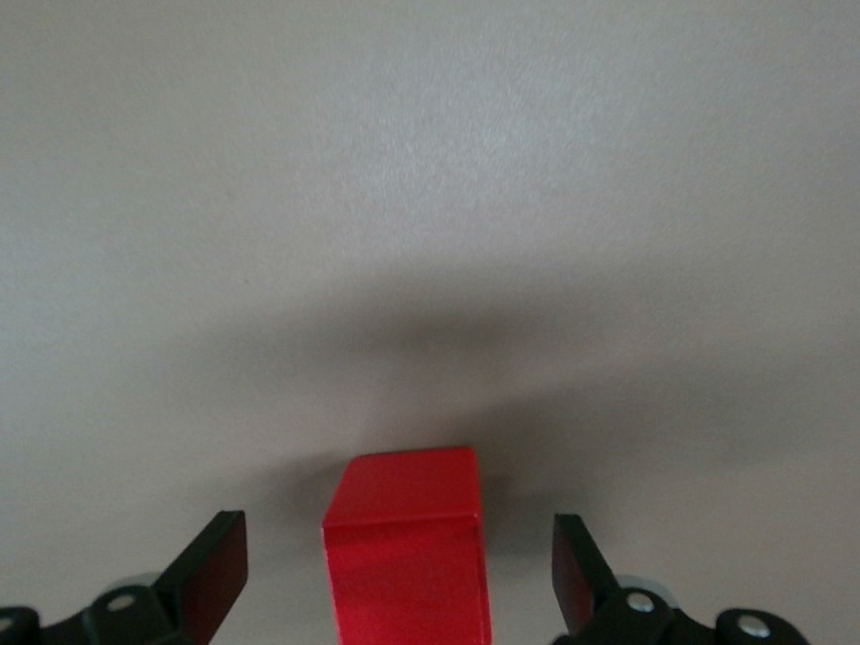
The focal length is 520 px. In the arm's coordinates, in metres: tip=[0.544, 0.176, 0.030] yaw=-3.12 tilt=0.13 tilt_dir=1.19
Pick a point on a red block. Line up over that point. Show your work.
Red block: at (406, 544)
Going straight down, the gripper lands at: (401, 525)
Gap right in the picture: about 0.004 m
Gap up in the picture: about 0.005 m, after correcting for the viewing angle (in raw pixels, the point is below the landing spot)
Picture right, in the arm's axes = (cos(yaw), sin(yaw)) = (cos(-3.12), sin(-3.12)) = (-1.000, -0.022)
Picture up, in the arm's axes = (-sin(yaw), cos(yaw)) = (0.022, -1.000)
Move = gap right * picture right + gap up * picture up = 0.004 * (-1.000, -0.022) + 0.005 * (0.022, -1.000) = (-0.004, -0.005) m
New position = tip + move = (0.544, 0.176) + (-0.004, -0.005) = (0.540, 0.171) m
Length of the move = sqrt((-0.004)^2 + (-0.005)^2) = 0.006 m
Lined up already (within 0.02 m)? 0.006 < 0.02, so yes
